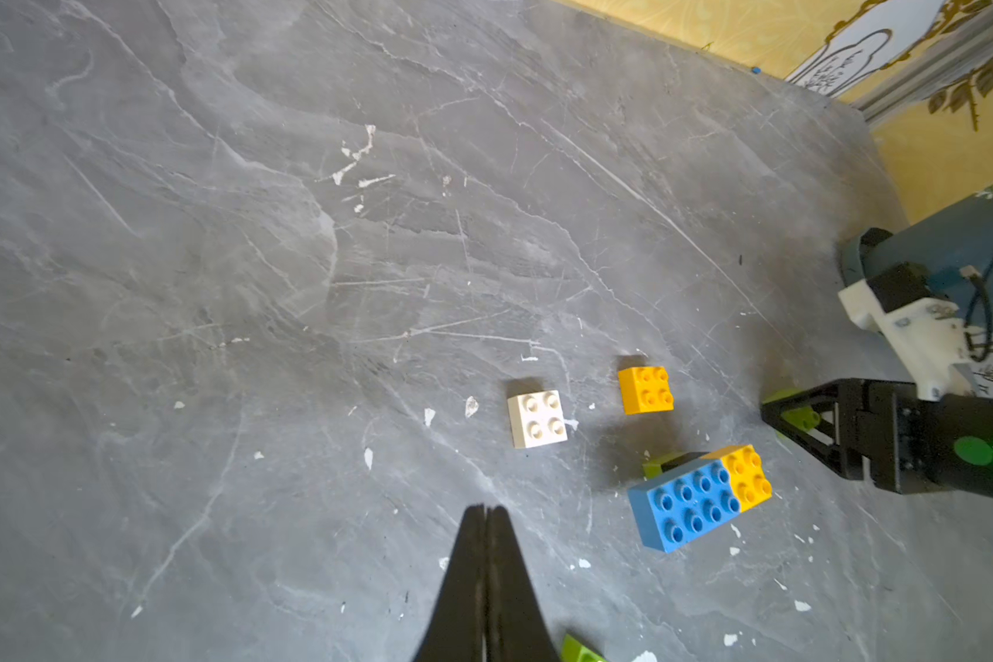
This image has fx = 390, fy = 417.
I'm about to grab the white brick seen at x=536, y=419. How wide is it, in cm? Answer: Around 3.6 cm.
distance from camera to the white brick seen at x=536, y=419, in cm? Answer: Around 26.0 cm.
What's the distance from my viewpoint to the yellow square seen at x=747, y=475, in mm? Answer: Around 253 mm.
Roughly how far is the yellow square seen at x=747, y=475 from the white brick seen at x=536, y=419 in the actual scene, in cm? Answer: Around 13.9 cm.
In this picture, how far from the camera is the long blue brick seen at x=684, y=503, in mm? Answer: Around 231 mm.
